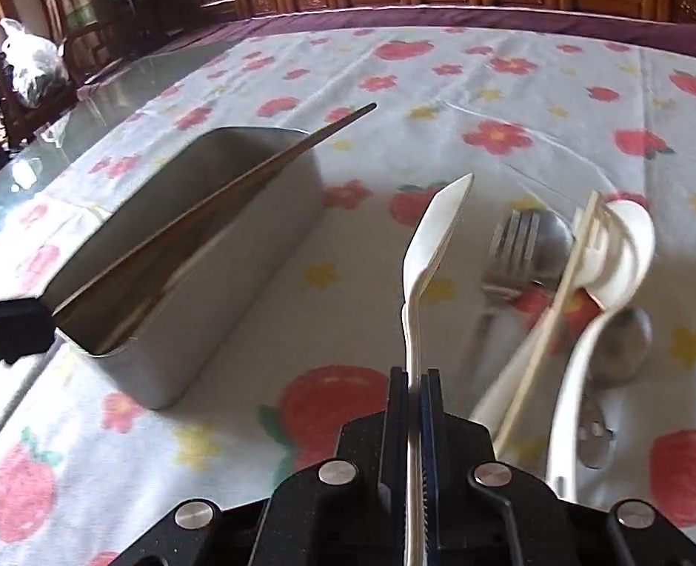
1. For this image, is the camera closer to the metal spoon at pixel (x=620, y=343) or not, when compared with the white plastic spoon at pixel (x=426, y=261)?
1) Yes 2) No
2)
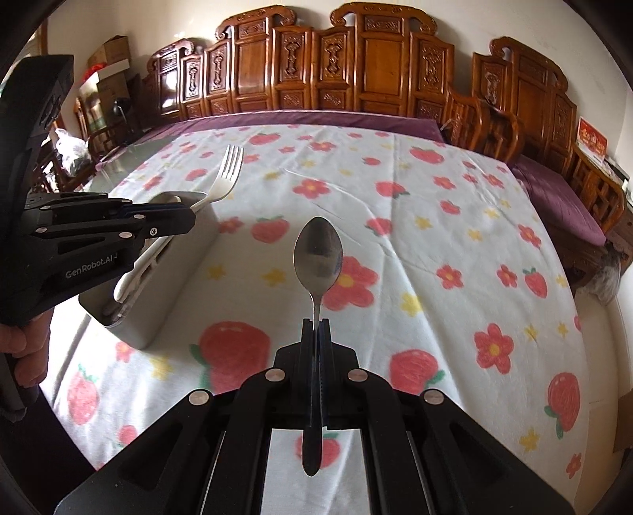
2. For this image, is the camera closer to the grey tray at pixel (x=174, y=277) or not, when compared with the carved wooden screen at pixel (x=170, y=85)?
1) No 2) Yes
2)
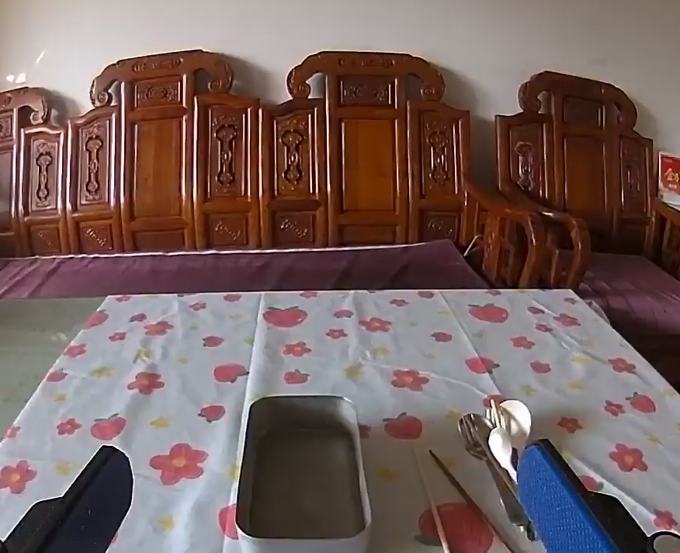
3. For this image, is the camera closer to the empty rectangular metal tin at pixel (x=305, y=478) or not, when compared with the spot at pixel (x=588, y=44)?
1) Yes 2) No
1)
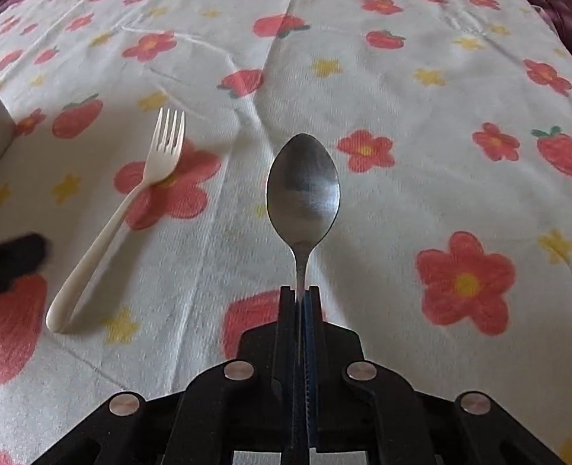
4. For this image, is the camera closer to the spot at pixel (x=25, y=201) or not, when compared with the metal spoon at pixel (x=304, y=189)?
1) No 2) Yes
1)
